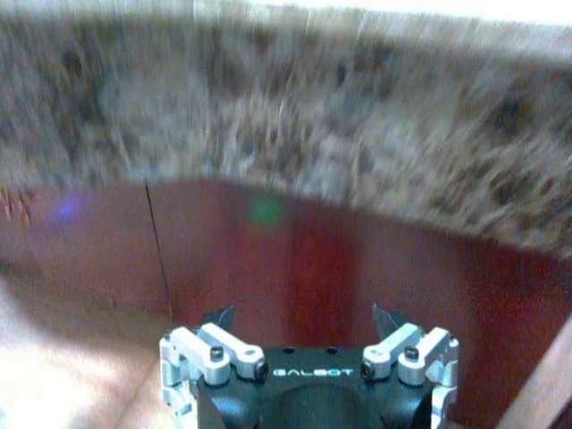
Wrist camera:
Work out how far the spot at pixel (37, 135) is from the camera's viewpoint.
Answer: The image puts the spot at pixel (37, 135) at a depth of 425 mm.
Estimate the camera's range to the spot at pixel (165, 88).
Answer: The distance between the lens and the spot at pixel (165, 88) is 425 mm.
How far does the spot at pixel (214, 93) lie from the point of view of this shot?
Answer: The distance from the camera to the spot at pixel (214, 93) is 437 mm.
